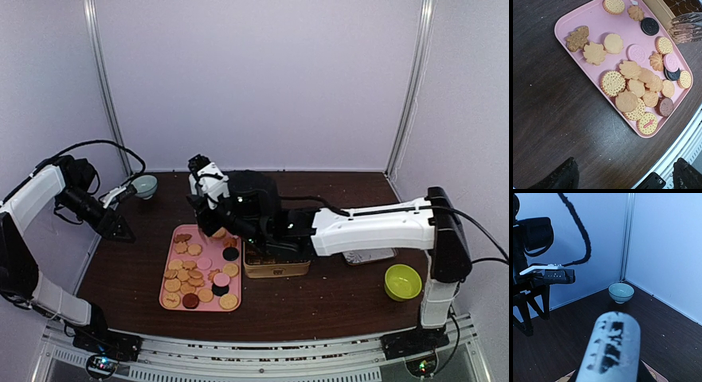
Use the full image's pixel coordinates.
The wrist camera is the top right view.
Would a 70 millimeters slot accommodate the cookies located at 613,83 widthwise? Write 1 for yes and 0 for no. 1
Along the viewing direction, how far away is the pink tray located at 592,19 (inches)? 9 inches.
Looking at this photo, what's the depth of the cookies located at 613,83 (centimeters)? 25 centimeters or so.
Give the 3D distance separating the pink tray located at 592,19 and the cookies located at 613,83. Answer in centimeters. Approximately 14 centimeters.
